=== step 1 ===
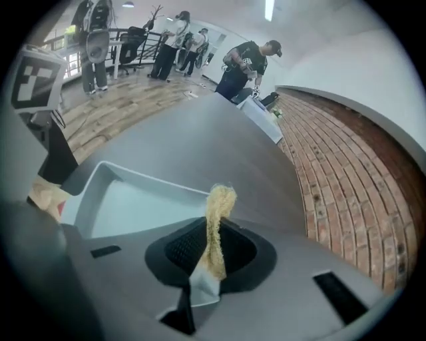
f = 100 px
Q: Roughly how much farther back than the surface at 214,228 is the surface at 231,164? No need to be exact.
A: 180 millimetres
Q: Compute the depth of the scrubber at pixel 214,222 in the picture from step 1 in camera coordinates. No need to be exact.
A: 100 millimetres
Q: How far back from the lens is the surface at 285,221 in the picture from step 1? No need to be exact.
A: 287 millimetres
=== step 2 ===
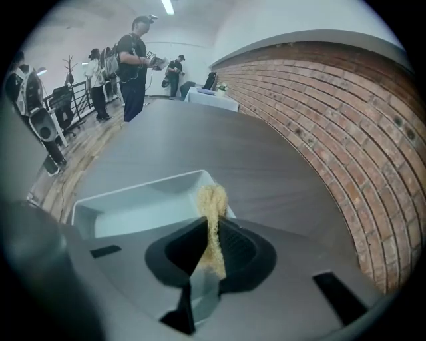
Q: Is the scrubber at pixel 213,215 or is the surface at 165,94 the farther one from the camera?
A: The surface at 165,94
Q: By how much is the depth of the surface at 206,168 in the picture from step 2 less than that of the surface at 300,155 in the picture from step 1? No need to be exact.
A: 444 millimetres
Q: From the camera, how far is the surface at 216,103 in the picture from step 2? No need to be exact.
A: 1015 millimetres
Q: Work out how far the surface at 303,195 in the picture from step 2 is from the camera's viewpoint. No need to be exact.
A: 225 millimetres
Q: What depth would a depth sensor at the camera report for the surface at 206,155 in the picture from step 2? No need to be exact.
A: 242 millimetres
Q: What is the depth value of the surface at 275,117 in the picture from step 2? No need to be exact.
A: 597 millimetres
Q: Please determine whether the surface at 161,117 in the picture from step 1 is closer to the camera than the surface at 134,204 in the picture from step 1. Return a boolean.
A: False
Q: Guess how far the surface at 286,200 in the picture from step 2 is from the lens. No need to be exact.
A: 199 millimetres
